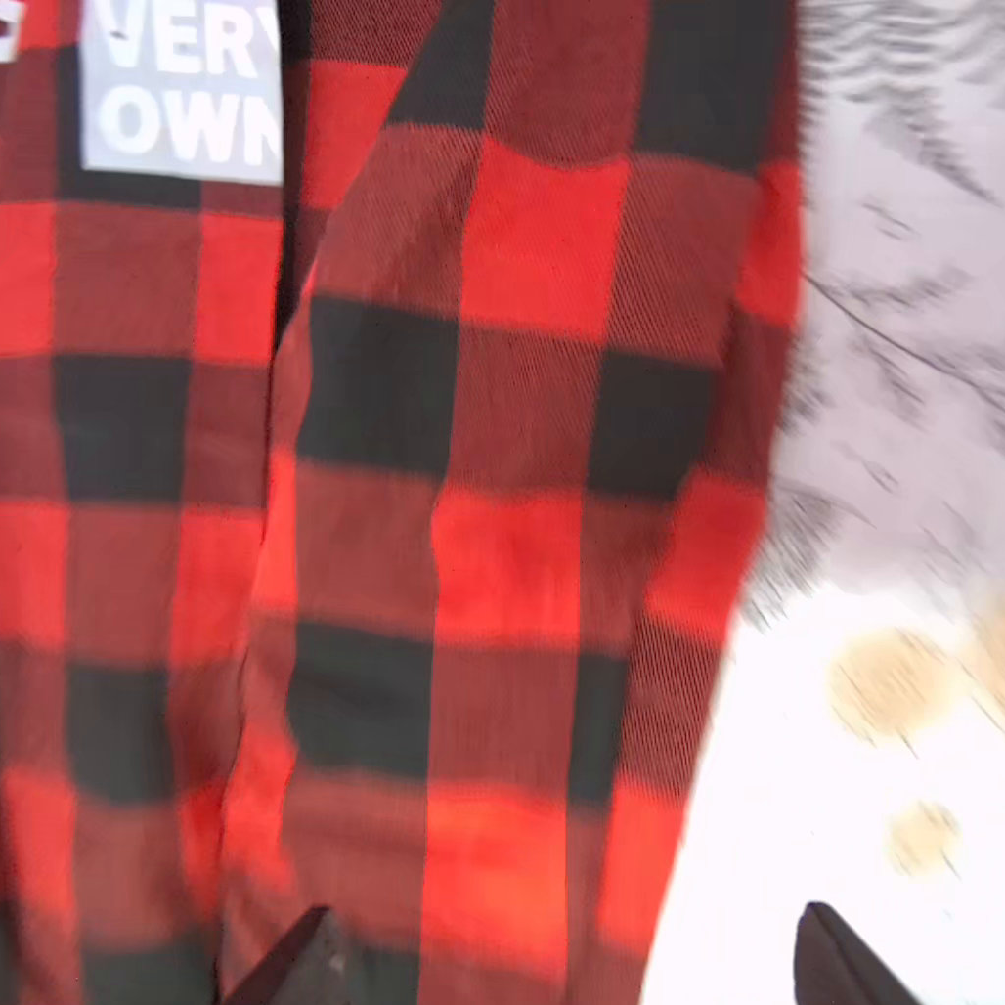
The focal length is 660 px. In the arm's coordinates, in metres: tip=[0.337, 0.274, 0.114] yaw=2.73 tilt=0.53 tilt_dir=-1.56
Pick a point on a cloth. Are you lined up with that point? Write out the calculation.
Cloth: at (361, 429)
Where the gripper would land: (636, 770)
Error right in the picture ≈ -0.068 m
Error up in the picture ≈ 0.087 m
Picture right, in the arm's axes = (cos(yaw), sin(yaw)) = (cos(2.73), sin(2.73)) = (-0.916, 0.400)
Picture up, in the arm's axes = (-sin(yaw), cos(yaw)) = (-0.400, -0.916)
Move = error right * picture right + error up * picture up = -0.068 * (-0.916, 0.400) + 0.087 * (-0.400, -0.916) = (0.027, -0.107) m
New position = tip + move = (0.337, 0.274) + (0.027, -0.107) = (0.364, 0.167) m
Length of the move = sqrt(0.027^2 + (-0.107)^2) = 0.110 m
Lined up (within 0.02 m)? 0.110 >= 0.02, so no
